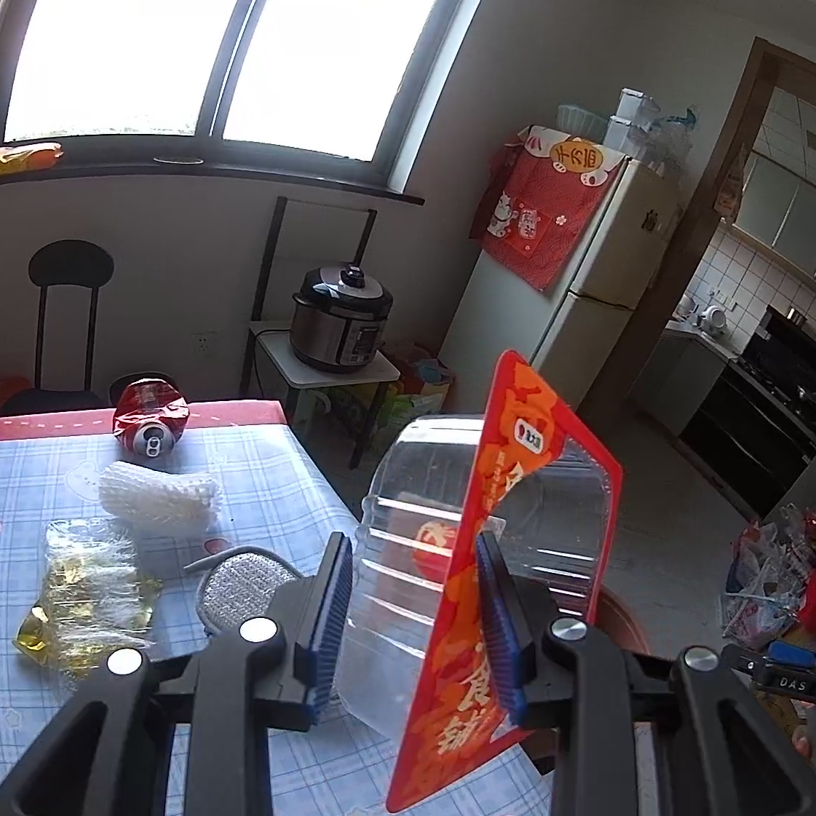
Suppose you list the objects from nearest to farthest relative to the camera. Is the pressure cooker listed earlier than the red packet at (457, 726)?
No
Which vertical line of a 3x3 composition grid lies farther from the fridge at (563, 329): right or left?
Left
